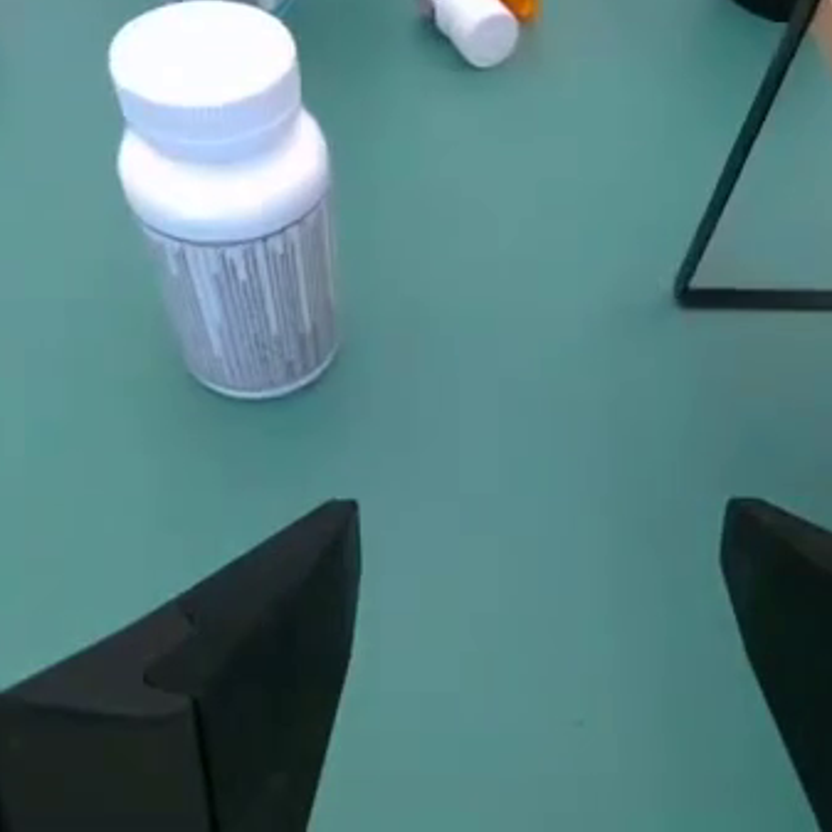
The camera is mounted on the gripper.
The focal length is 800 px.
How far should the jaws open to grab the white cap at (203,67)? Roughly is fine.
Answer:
0.05 m
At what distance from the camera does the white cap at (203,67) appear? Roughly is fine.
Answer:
0.22 m
